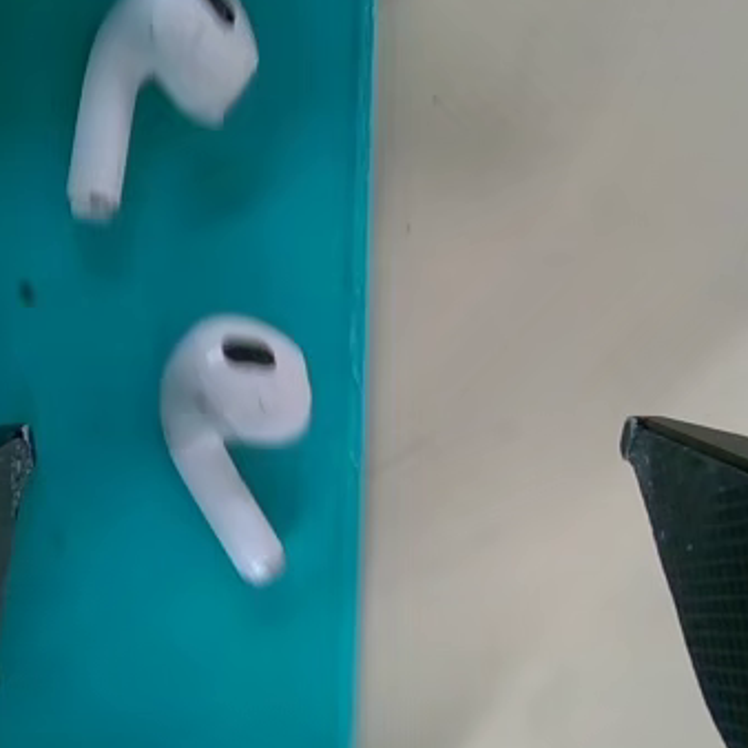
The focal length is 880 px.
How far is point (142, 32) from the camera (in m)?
0.113
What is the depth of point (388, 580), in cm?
13.7
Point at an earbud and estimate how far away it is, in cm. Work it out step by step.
Pixel: (237, 377)
Endpoints: (236, 317), (236, 572)
Size in pixels = 572 − 317 = 255 px
Real size ≈ 3.6 cm
Depth = focal length × real size / size in pixels = 880 × 3.6 / 255 = 12.4 cm
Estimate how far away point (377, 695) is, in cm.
13.7
